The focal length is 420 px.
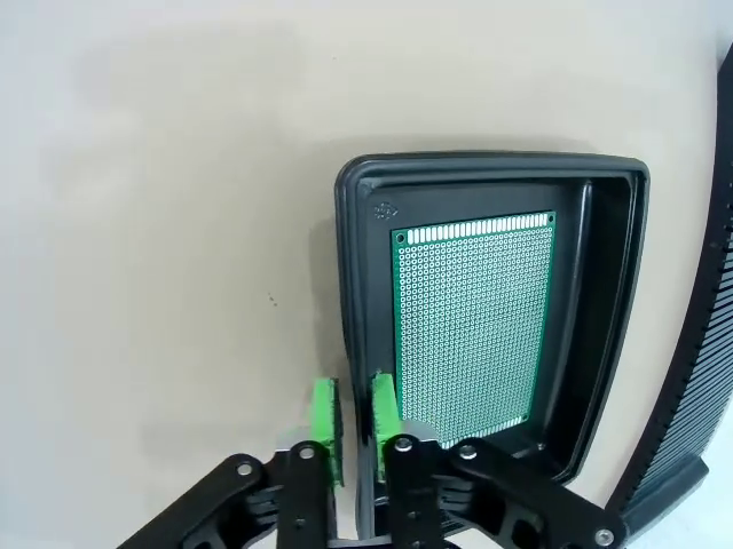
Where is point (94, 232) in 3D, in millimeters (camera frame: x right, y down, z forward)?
(-89, -15, 115)

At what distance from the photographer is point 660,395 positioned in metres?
0.28

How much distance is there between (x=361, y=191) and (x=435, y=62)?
6.4 cm

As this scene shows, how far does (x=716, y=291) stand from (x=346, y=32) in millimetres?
297

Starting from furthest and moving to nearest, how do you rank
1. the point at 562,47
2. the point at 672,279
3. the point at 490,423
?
1. the point at 672,279
2. the point at 490,423
3. the point at 562,47

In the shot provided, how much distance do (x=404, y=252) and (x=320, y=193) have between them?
37 millimetres

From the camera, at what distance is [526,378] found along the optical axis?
0.644ft

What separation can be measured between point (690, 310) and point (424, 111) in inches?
10.45

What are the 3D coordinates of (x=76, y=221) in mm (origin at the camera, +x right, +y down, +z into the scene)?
(-95, -19, 111)

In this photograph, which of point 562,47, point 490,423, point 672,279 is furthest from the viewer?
point 672,279

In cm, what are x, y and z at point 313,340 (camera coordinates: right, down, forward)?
(-2.0, 2.3, 15.3)

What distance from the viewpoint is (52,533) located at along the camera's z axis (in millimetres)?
141

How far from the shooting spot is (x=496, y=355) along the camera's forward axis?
0.602 feet

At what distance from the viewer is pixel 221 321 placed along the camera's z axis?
14.0cm

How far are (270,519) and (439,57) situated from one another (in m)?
0.16

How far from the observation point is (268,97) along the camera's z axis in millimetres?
120

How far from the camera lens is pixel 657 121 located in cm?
17.9

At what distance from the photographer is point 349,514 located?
0.19 meters

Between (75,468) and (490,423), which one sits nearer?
(75,468)

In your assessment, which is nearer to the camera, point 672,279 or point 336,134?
point 336,134

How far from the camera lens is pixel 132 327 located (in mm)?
129

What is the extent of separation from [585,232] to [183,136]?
0.17 metres

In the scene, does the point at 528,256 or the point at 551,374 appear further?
the point at 551,374
